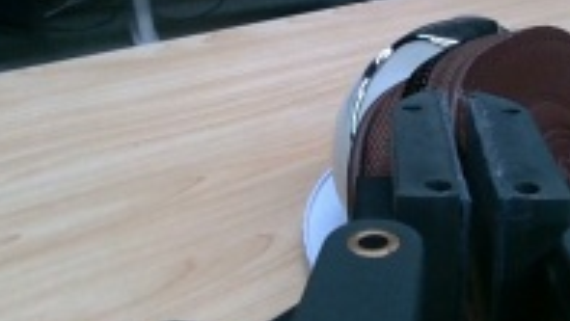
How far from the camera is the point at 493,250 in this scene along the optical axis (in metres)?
0.08

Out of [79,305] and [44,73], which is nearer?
[79,305]

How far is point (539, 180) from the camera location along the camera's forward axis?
0.08 m

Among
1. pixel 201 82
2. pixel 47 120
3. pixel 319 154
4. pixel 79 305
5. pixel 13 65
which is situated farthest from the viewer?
pixel 13 65

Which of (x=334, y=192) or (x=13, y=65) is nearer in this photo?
(x=334, y=192)

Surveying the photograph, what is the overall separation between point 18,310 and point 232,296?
9.7cm

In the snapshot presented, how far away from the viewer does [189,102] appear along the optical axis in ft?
1.48

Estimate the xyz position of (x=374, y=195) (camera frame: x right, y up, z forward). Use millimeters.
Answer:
(13, -5, 91)

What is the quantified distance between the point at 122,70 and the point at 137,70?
1.0 centimetres

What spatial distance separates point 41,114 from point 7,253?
0.12 m

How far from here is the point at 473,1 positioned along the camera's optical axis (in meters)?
0.58

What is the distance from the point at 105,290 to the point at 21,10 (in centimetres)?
140.1

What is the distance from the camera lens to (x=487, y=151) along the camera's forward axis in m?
0.09

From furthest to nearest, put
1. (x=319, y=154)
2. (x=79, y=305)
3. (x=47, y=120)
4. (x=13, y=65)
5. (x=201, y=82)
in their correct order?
1. (x=13, y=65)
2. (x=201, y=82)
3. (x=47, y=120)
4. (x=319, y=154)
5. (x=79, y=305)

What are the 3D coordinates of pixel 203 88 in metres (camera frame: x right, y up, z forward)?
(-0.056, 0.053, 0.467)

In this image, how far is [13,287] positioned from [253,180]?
132 mm

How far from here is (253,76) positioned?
47.8 cm

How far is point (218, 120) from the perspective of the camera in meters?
0.43

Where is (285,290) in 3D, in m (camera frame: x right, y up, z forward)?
(0.001, -0.064, 0.322)

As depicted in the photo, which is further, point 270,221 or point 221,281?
point 270,221

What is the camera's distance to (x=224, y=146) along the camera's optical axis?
0.41m

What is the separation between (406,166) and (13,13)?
1.67 m

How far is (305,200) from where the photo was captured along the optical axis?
14.62 inches
